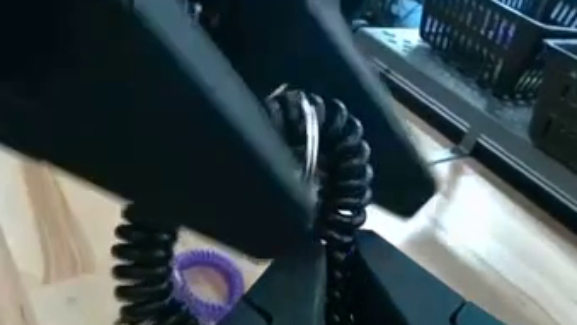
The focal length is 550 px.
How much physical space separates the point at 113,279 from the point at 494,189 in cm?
37.4

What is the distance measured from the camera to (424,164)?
116mm

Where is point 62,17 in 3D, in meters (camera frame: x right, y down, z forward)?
(-0.030, -0.019, 0.075)

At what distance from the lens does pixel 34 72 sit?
7.8cm

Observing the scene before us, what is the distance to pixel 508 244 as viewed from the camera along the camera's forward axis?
1.534 feet

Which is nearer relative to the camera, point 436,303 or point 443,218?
point 436,303

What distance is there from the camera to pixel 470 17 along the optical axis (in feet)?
1.171

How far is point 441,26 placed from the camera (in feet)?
1.256

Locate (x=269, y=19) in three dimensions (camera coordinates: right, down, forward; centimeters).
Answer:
(-0.5, -3.5, 13.6)

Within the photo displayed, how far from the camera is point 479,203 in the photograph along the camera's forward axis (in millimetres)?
509

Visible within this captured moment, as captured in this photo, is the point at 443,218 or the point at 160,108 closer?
the point at 160,108

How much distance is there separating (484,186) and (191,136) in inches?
19.90

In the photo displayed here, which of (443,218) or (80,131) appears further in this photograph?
(443,218)

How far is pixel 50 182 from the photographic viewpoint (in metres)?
0.382

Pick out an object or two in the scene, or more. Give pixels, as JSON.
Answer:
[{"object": "black coil band", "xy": [339, 188]}, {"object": "small metal ring", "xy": [310, 150]}]

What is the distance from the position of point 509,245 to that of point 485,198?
0.067m

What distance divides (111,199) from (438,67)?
0.789 ft

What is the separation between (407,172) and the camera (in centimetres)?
11.6
